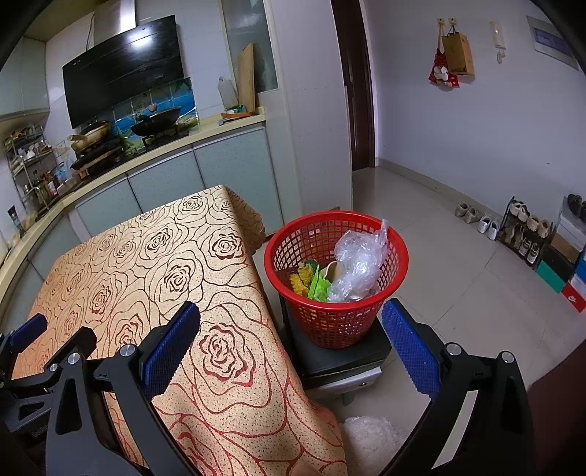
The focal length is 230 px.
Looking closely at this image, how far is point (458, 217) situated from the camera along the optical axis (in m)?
1.368

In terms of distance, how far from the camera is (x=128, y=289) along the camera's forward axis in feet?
0.966

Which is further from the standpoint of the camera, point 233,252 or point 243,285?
point 233,252

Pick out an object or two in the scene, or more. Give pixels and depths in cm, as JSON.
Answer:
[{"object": "low stool", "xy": [344, 362], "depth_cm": 35.2}]

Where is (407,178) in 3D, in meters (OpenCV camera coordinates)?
(1.144, -0.610, 1.954)

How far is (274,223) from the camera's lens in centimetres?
139.8

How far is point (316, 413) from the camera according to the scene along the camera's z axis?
0.508ft

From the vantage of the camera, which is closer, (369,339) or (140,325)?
(140,325)

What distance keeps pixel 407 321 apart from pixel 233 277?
24.3 cm

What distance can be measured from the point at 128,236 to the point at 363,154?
2.257m

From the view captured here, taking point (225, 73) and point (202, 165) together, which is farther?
point (225, 73)

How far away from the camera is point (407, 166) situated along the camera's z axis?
1917 mm

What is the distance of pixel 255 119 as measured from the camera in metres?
1.002

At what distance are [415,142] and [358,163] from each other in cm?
66.8

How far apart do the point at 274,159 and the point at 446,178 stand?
1.500 metres

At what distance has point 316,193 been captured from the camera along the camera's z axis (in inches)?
42.54

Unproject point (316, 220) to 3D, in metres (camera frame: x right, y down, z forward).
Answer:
(0.044, -0.036, 0.393)

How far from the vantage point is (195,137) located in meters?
0.923
